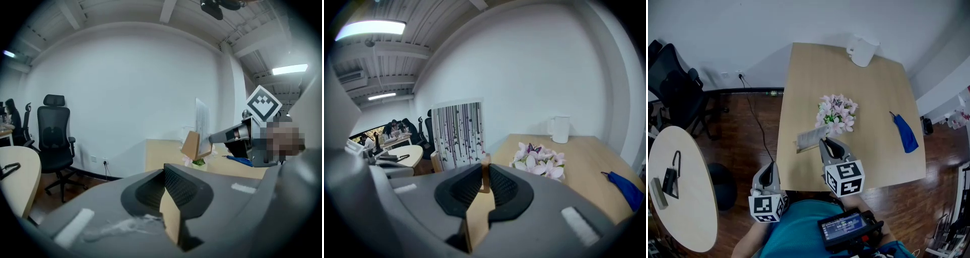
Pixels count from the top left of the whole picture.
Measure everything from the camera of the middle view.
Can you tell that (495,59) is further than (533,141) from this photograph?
Yes

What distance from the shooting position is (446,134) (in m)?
0.115

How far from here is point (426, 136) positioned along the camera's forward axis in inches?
85.77

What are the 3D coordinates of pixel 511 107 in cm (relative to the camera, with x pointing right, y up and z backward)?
(28.0, 21.2, -79.7)

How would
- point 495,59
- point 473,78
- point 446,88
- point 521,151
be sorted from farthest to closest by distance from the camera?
point 446,88 → point 473,78 → point 495,59 → point 521,151

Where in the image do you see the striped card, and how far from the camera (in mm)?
(458, 133), 112 mm

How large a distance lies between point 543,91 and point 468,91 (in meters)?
0.949

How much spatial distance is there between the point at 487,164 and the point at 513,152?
46.7cm

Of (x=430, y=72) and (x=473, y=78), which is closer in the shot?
(x=473, y=78)

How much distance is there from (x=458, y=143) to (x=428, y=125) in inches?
65.14

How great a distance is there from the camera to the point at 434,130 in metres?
0.117

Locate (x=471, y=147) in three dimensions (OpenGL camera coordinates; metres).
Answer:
(-0.021, -0.031, -0.110)

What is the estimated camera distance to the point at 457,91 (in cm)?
116.5

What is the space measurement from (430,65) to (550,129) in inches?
114.25

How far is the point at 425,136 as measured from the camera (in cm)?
218.6

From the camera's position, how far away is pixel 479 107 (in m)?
0.105

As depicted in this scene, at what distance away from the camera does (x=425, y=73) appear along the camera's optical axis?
166.0cm

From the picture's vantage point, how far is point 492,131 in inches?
39.62
